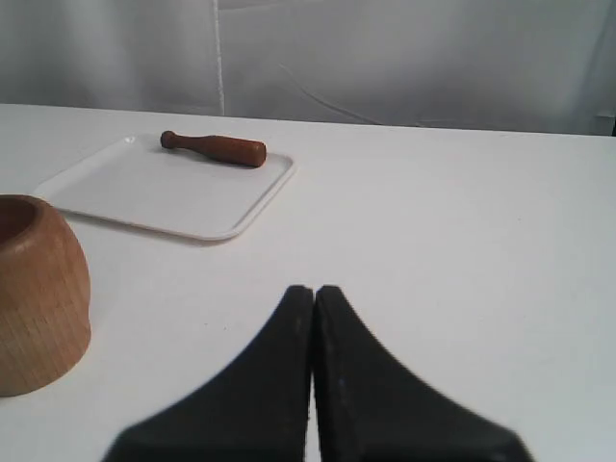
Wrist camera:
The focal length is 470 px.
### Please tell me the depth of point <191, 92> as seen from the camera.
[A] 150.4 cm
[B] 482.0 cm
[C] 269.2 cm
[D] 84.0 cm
D

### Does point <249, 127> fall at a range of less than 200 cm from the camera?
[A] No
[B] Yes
B

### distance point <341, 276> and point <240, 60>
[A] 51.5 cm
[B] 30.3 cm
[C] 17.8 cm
A

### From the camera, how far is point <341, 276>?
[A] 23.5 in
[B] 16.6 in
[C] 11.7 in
B

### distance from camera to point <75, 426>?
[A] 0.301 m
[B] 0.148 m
A

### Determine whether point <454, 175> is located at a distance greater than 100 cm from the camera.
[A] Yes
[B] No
B

